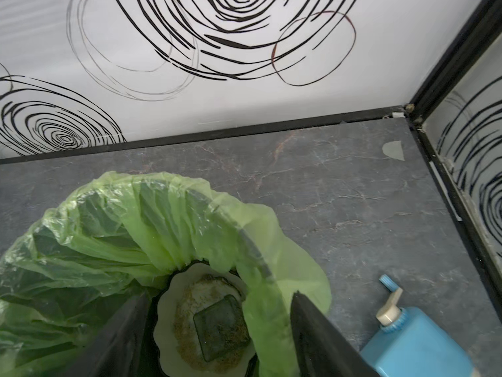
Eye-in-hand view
the green-bagged bin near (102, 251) lateral side relative to the gripper = left
required lateral move for the light blue pencil sharpener near (411, 349) = right
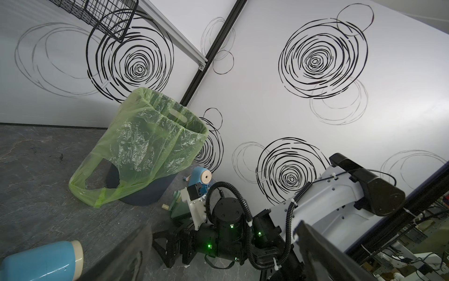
the green bag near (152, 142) lateral side relative to the gripper = left
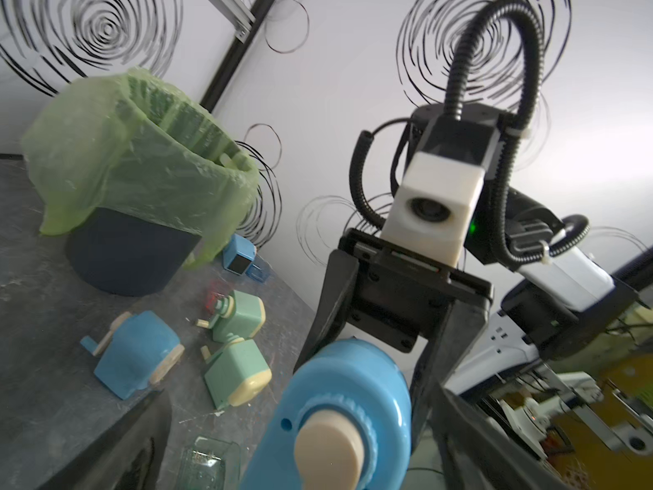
the light blue pencil sharpener near (141, 347) lateral side relative to the gripper = left
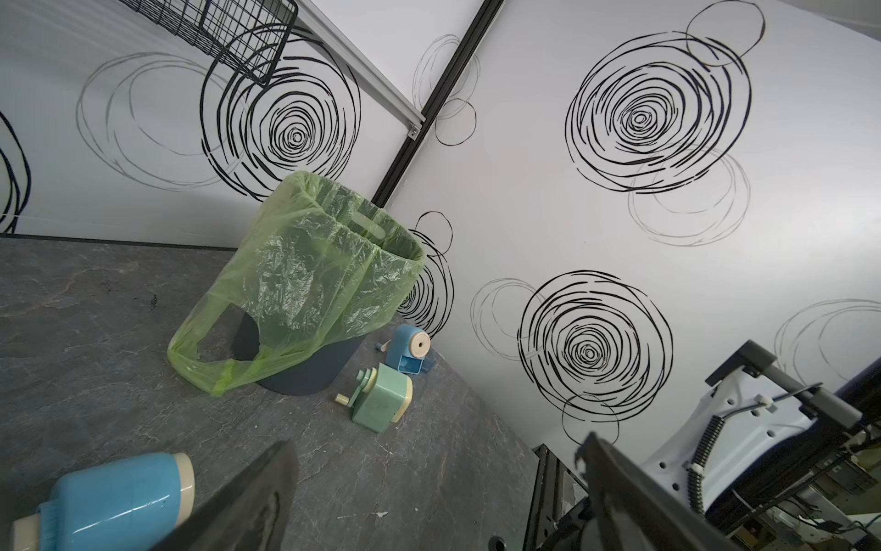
the green bag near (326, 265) lateral side relative to the gripper = left
